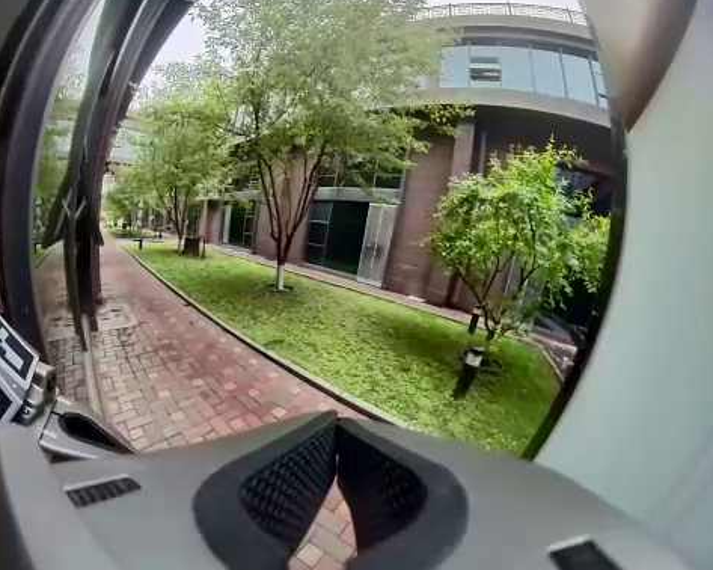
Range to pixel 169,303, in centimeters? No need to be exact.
around 286 centimeters
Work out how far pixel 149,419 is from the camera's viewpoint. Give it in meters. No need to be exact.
around 0.98 meters
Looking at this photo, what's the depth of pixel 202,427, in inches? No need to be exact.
around 43 inches
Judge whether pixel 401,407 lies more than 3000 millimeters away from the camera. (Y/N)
N
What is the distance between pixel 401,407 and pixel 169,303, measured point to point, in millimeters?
around 3580 millimeters
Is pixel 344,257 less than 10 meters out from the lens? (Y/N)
Y
